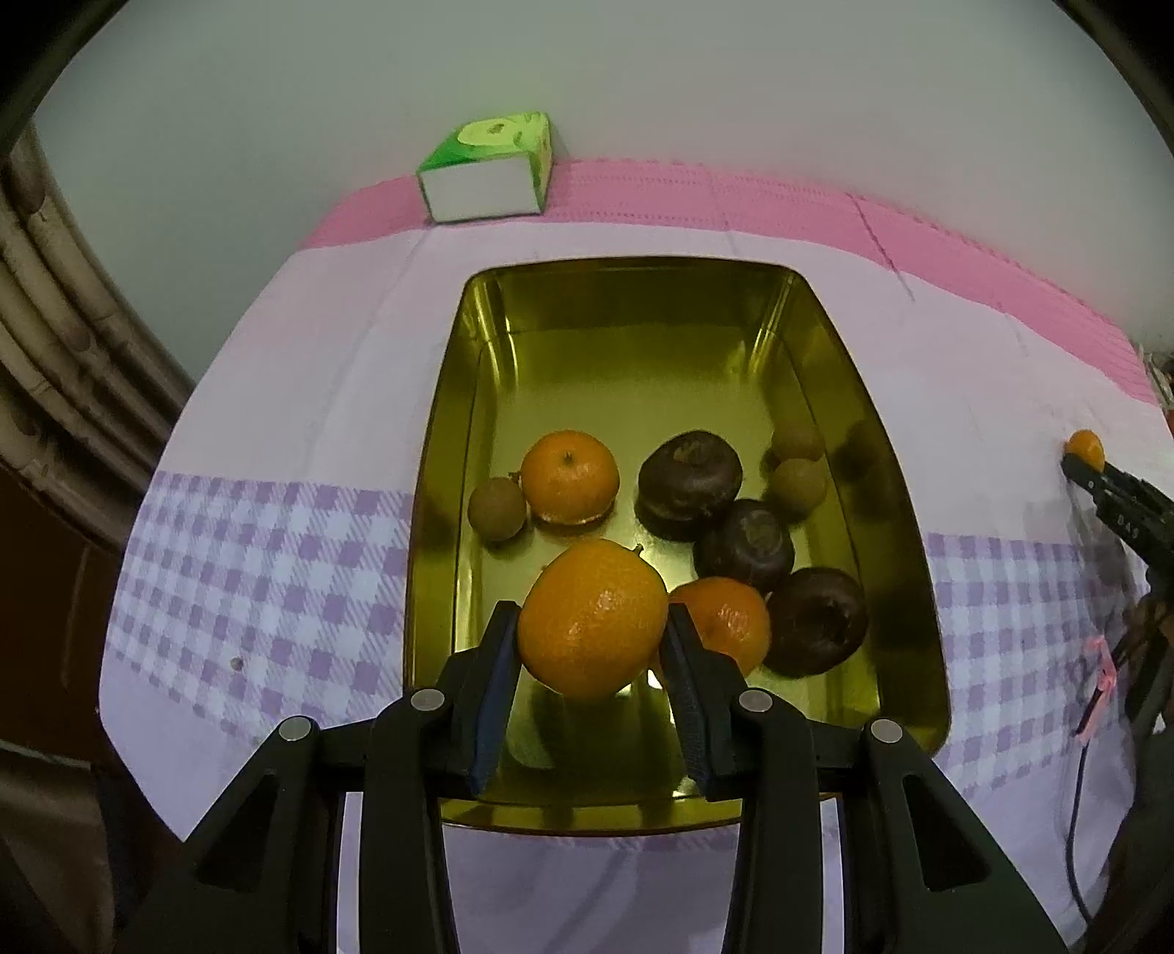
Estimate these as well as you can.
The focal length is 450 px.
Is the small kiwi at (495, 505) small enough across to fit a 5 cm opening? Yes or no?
Yes

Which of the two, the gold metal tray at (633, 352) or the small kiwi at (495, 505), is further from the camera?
gold metal tray

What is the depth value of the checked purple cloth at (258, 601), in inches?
6.9

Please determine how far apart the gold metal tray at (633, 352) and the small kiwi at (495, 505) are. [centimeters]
11.6

